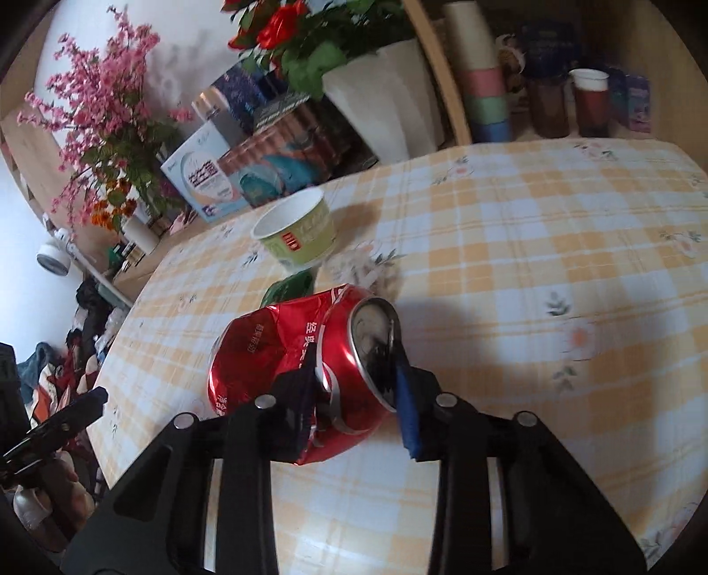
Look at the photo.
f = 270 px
Assess if the spot at <128, 316> is at a larger distance from the camera than the spot at <498, 258>. (yes/no) yes
I want to know how far the crushed red can at <266, 345> is from the spot at <579, 285>. Use inches. Leave out the unit. 8.1
